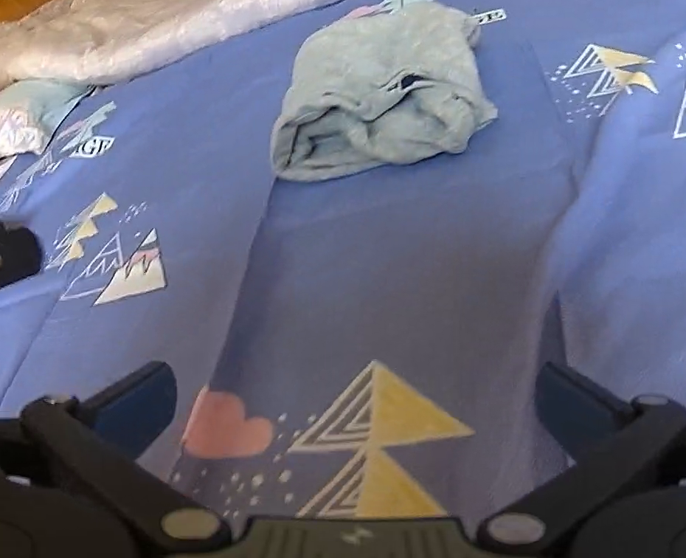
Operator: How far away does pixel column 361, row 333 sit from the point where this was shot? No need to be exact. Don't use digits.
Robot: Thirty-four centimetres.
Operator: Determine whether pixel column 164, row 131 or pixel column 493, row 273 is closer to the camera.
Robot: Pixel column 493, row 273.
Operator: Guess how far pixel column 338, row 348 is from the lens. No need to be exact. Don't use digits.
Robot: Thirty-three centimetres.
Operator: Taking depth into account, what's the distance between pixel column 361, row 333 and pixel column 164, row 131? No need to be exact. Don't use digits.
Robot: Fifty-four centimetres.
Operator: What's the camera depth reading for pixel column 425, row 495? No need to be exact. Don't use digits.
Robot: Twenty-four centimetres.
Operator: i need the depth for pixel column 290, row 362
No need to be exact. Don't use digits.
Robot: Thirty-four centimetres.
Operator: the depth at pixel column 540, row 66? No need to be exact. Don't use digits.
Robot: Forty-eight centimetres.
